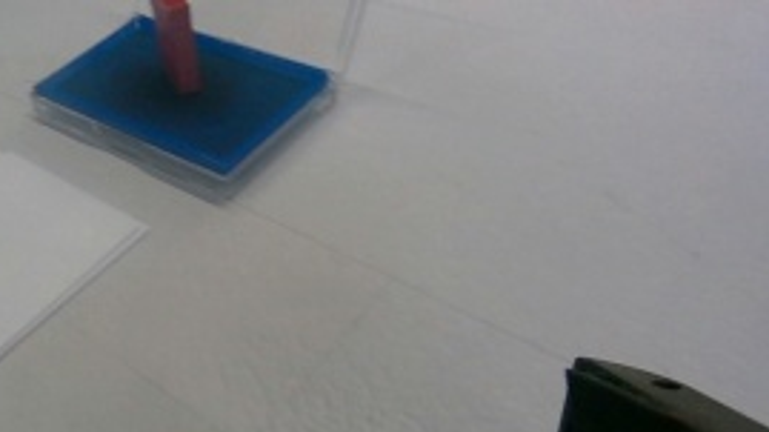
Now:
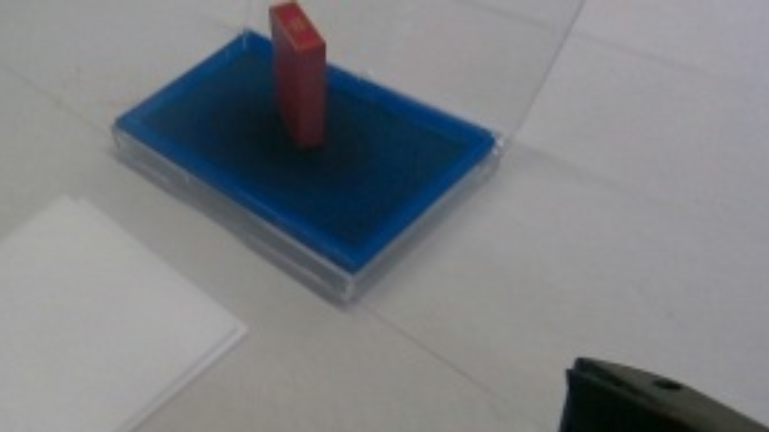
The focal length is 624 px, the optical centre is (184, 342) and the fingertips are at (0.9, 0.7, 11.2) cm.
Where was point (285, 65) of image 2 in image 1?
[162, 27]
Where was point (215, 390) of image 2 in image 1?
[125, 271]
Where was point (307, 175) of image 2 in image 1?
[188, 112]
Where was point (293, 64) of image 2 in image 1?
[166, 24]
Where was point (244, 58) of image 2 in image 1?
[136, 36]
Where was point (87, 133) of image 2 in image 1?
[11, 104]
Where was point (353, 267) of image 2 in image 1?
[224, 170]
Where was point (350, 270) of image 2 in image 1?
[222, 172]
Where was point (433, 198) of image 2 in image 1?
[285, 119]
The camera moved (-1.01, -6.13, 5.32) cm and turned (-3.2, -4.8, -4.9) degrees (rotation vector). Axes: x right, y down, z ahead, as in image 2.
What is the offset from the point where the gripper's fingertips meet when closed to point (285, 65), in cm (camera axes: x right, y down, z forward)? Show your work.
In image 1: (162, 27)
Lens distortion: small
Corrected for the turn = (162, 27) rotated by (3.2, 4.8, 4.9) degrees = (244, -17)
Parallax in y = -17 - 65 = -82 px
Pixels from centre = -17 - 342 = -359 px
Depth = (focal length × move down - pixels from centre × move ahead) / parallax = (624 × (-6.13) - (-359) × 5.32) / (-82) = (-3825.12 - (-1909.88)) / (-82) = -1915.24 / (-82) = 23.4 cm
Right of the camera = (x - centre x) × depth / focal length = (285 - 184) × 23.4 / 624 = 3.8 cm
Down from the camera = (y - centre y) × depth / focal length = (65 - 342) × 23.4 / 624 = -10.4 cm
From the fingertips = (right, down, depth) - fingertips = (3.8, -10.4, 23.4) - (0.9, 0.7, 11.2) = (2.9, -11.1, 12.2) cm
Would closing now pinch that exact spot? no
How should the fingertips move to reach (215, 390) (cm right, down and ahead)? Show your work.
In image 1: (125, 271)
Lens distortion: small
Corrected for the turn = (125, 271) rotated by (3.2, 4.8, 4.9) degrees = (185, 233)
Parallax in y = 233 - 390 = -157 px
Pixels from centre = 233 - 342 = -109 px
Depth = (focal length × move down - pixels from centre × move ahead) / parallax = (624 × (-6.13) - (-109) × 5.32) / (-157) = (-3825.12 - (-579.88)) / (-157) = -3245.24 / (-157) = 20.7 cm
Right of the camera = (x - centre x) × depth / focal length = (215 - 184) × 20.7 / 624 = 1.0 cm
Down from the camera = (y - centre y) × depth / focal length = (390 - 342) × 20.7 / 624 = 1.6 cm
From the fingertips = (right, down, depth) - fingertips = (1.0, 1.6, 20.7) - (0.9, 0.7, 11.2) = (0.1, 0.9, 9.5) cm
Would closing now pinch that exact spot? no
